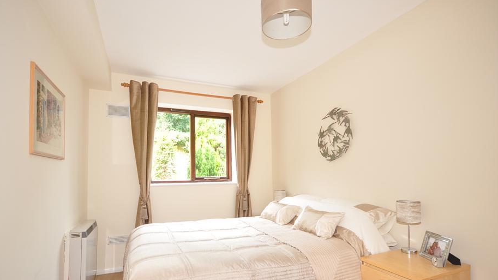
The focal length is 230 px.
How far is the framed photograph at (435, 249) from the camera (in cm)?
155.8
